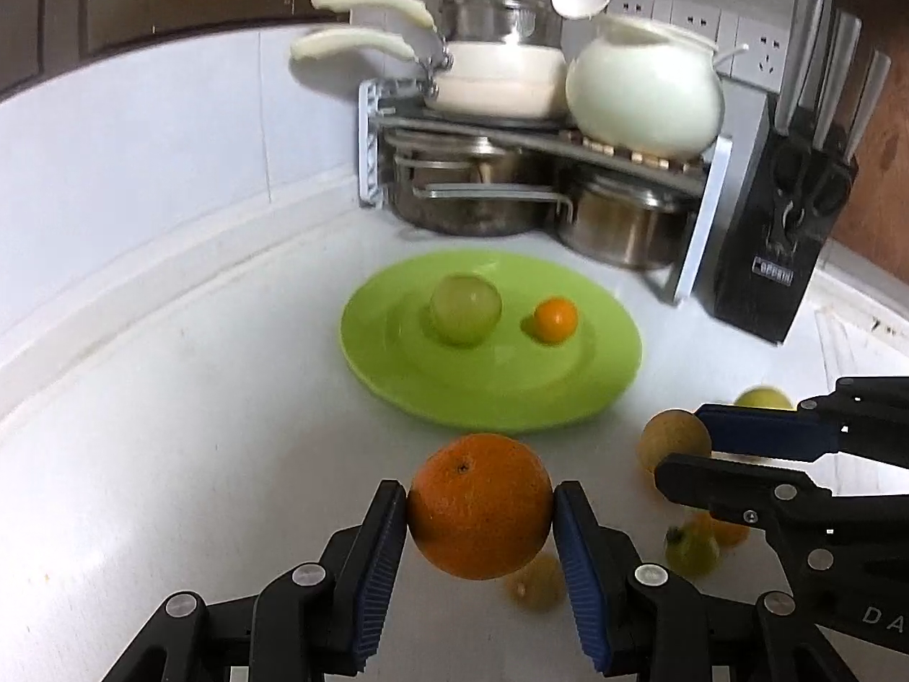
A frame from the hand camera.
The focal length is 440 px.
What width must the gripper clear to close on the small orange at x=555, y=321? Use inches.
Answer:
About 1.3 inches.
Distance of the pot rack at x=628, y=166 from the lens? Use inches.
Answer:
About 13.3 inches.
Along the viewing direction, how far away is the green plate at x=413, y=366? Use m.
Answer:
About 0.294 metres.
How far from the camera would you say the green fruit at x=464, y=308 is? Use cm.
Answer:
About 29.2 centimetres.
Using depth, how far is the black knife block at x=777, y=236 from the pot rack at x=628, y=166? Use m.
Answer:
About 0.152 metres.
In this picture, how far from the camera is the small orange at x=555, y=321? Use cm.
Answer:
About 31.0 centimetres.
